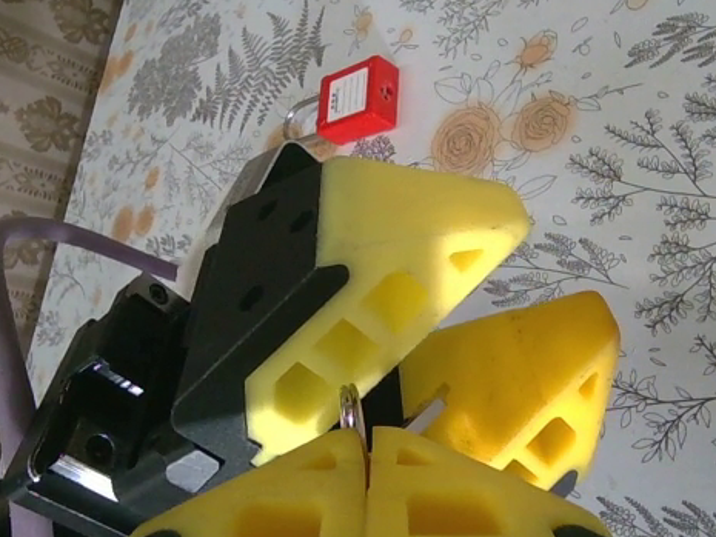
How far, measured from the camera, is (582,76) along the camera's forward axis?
26.2 cm

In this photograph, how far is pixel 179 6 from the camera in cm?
56.7

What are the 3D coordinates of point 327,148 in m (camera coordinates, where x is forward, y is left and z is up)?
(0.370, 0.019, 0.075)

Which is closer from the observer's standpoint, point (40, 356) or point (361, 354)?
point (361, 354)

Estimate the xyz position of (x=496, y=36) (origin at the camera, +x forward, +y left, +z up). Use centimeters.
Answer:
(29.9, -7.1, 11.9)

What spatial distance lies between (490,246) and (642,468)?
0.510ft

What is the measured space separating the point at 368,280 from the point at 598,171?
18.4 centimetres

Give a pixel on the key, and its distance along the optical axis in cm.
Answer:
(350, 406), 10.3 cm

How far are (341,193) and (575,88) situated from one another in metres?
0.198

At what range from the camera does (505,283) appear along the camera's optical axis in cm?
26.8

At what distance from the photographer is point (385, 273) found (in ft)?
0.329

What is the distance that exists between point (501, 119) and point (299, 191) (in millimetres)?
196

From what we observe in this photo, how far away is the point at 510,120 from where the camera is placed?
0.284 m

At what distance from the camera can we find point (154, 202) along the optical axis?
0.509m

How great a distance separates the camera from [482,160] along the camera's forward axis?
290 millimetres

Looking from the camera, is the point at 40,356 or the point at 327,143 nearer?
the point at 327,143

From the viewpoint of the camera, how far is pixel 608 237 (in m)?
0.241

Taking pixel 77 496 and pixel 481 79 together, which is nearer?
pixel 77 496
